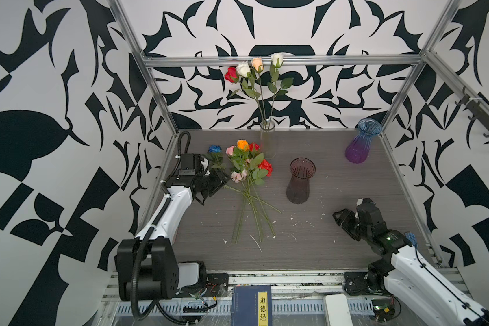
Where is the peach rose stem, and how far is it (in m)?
(257, 63), 0.888 m
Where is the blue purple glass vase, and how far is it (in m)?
(368, 128), 1.011 m
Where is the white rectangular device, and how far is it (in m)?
(337, 310), 0.664 m
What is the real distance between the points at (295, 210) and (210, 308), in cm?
46.1
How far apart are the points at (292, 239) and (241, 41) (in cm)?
83.3
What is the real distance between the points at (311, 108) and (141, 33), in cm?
84.0
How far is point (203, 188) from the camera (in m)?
0.727
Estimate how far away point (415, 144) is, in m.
1.007
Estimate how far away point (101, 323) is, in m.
0.688
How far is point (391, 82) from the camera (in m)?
1.065
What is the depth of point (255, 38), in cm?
90.2
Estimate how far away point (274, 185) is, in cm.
100.9
